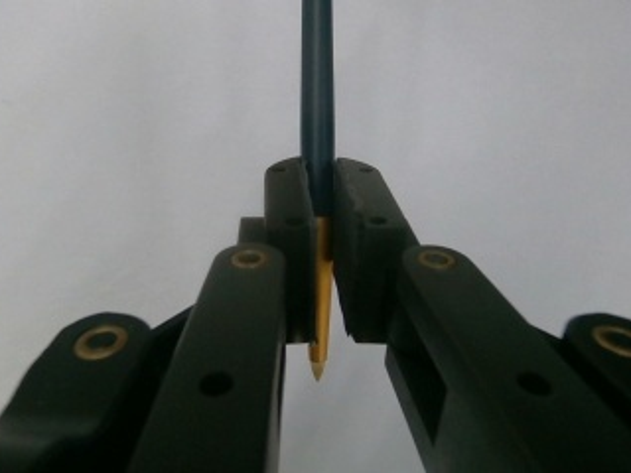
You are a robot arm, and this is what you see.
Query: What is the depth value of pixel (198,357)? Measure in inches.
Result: 2 inches or so.
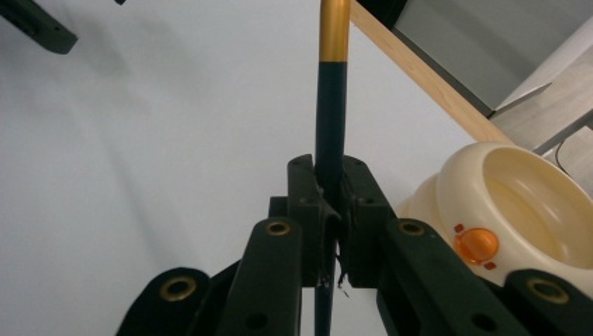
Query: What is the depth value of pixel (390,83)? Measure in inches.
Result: 15 inches or so.
